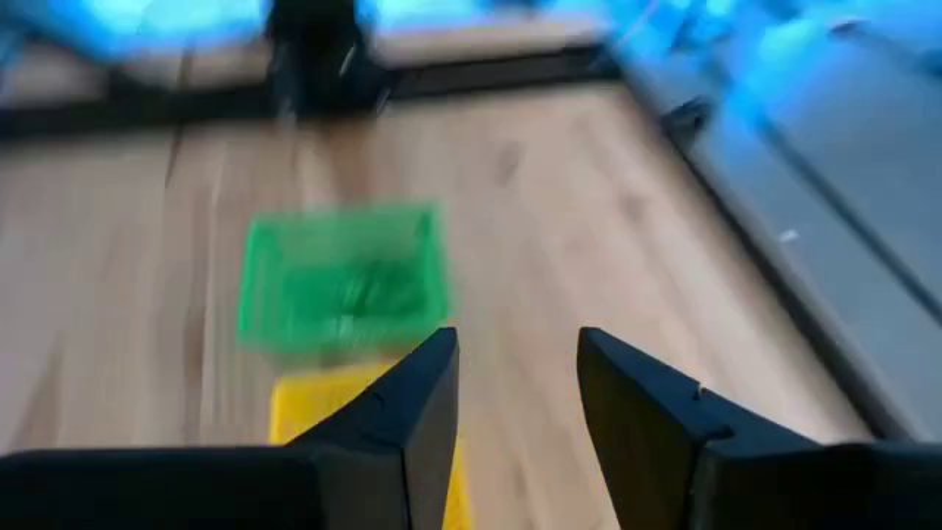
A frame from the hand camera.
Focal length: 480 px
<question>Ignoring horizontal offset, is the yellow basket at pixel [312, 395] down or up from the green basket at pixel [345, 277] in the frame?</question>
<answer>down</answer>
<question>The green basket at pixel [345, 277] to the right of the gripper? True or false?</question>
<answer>false</answer>
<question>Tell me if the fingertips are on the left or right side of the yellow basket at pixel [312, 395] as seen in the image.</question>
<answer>right</answer>
